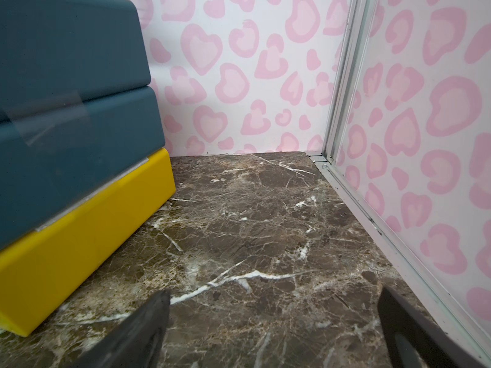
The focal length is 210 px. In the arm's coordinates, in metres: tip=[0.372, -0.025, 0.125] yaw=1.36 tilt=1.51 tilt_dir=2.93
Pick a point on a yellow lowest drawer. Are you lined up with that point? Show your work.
Yellow lowest drawer: at (29, 277)
Spot straight below the gripper: below the picture
Offset right in the picture ≈ -0.189 m
Offset up in the picture ≈ 0.048 m
Picture right, in the arm's axes = (cos(yaw), sin(yaw)) = (cos(1.36), sin(1.36)) = (0.209, 0.978)
Picture up, in the arm's axes = (-sin(yaw), cos(yaw)) = (-0.978, 0.209)
Move = offset right * picture right + offset up * picture up = -0.189 * (0.209, 0.978) + 0.048 * (-0.978, 0.209) = (-0.086, -0.175) m
Target = tip + move = (0.372, -0.025) + (-0.086, -0.175) = (0.286, -0.200) m
Length of the move = sqrt((-0.086)^2 + (-0.175)^2) = 0.195 m
Lined up (within 0.02 m)? 0.195 >= 0.02, so no
